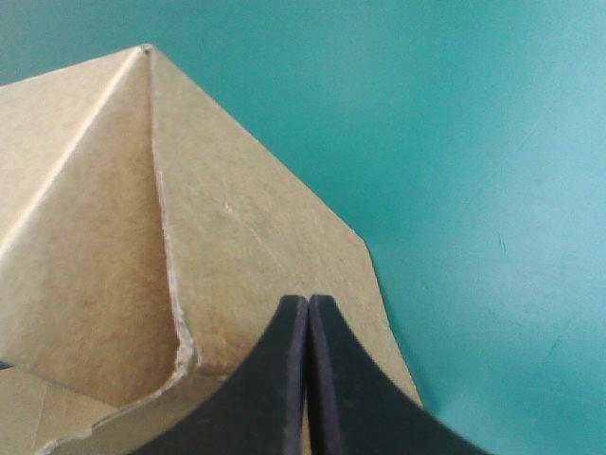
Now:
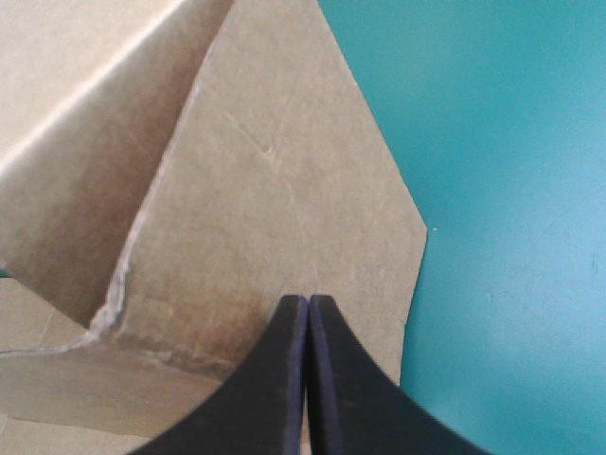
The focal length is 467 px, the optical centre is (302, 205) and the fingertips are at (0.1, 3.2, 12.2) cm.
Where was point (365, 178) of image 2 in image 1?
[300, 211]
